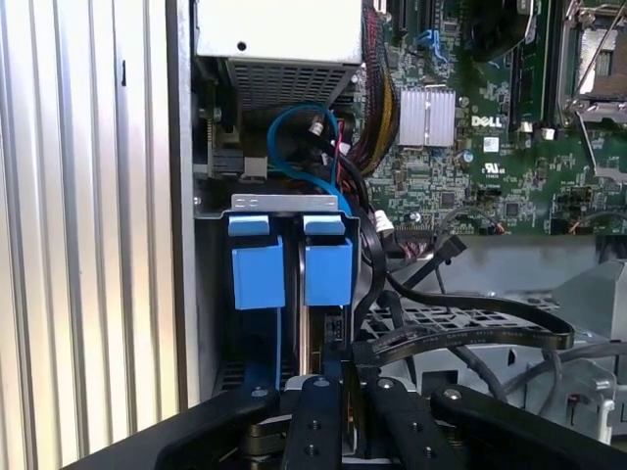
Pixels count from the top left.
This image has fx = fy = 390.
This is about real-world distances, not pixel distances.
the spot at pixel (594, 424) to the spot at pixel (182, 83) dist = 24.7 cm.
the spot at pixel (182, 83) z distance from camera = 13.8 cm.
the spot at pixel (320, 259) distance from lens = 16.5 cm.
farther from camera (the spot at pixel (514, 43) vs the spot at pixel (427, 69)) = The spot at pixel (427, 69).
